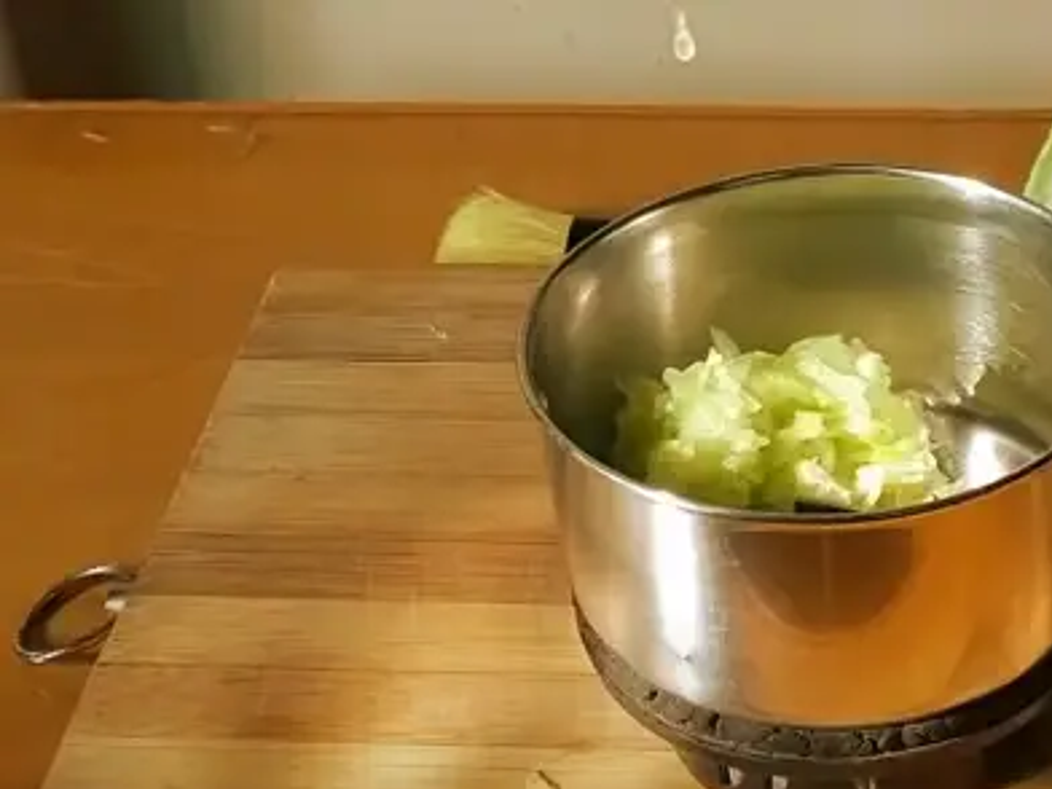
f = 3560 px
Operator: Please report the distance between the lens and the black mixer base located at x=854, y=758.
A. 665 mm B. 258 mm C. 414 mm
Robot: A
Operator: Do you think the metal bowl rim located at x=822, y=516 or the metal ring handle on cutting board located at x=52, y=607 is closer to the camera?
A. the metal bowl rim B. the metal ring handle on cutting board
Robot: A
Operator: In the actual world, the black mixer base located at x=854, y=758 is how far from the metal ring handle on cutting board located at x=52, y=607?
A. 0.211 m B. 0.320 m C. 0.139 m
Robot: A
